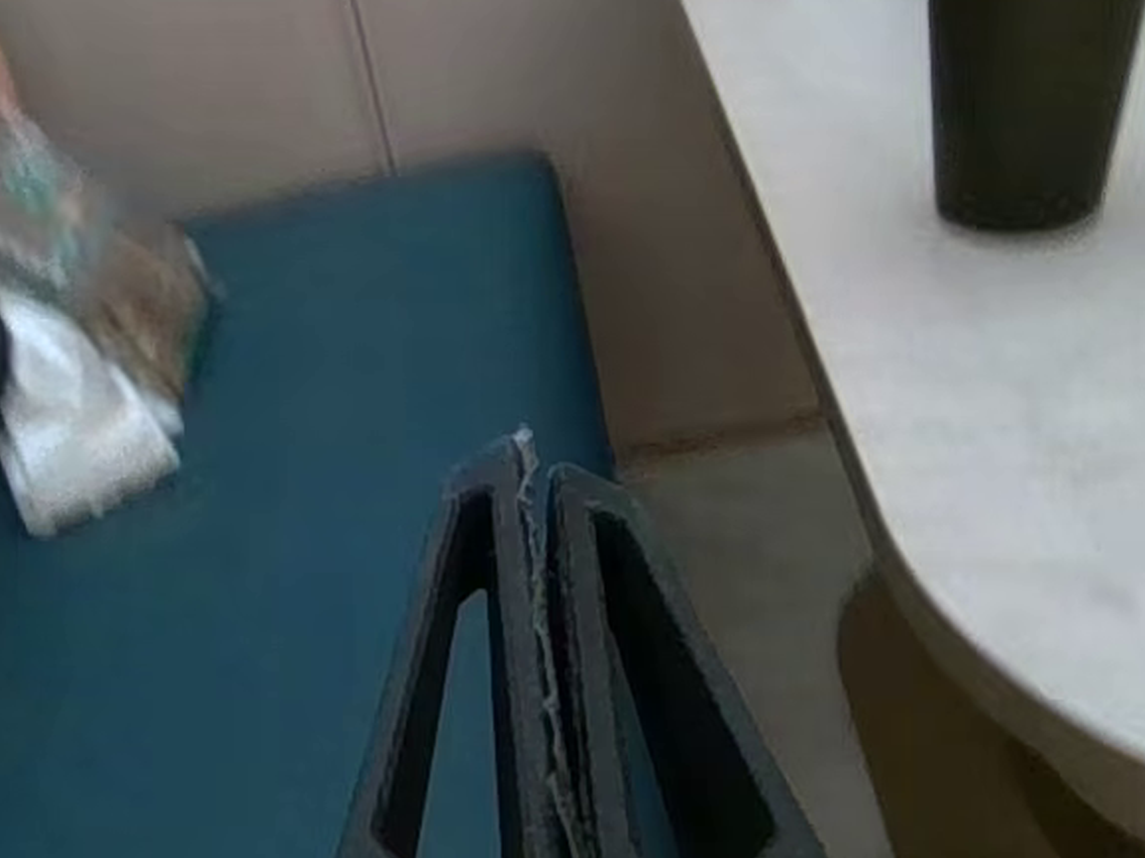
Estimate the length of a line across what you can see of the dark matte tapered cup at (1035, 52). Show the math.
Physical size ≈ 6.7 cm
Edges: (932, 52), (1134, 52)
Size in pixels = 1134 - 932 = 202 px
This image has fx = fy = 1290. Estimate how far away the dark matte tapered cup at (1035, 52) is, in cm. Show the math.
Depth = focal length · physical size / size in pixels = 1290 · 6.7 / 202 = 42.8 cm
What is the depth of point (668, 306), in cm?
151.5
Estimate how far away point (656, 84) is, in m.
1.35
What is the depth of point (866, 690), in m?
1.25
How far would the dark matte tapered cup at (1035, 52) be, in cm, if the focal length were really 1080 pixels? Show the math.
Depth = focal length · physical size / size in pixels = 1080 · 6.7 / 202 = 35.8 cm
